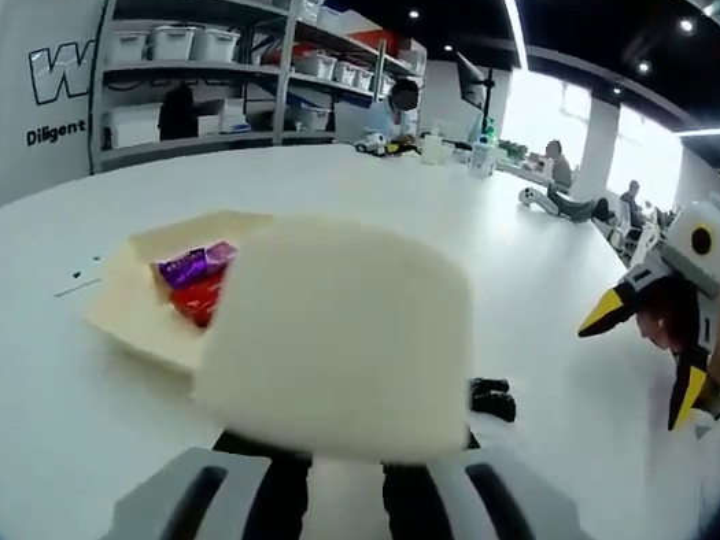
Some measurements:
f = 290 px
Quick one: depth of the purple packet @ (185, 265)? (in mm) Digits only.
192

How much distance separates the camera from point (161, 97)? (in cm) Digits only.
160.3

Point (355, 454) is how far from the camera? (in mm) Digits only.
57

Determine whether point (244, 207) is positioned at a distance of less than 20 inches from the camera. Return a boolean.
true

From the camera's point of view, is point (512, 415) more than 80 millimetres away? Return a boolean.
true

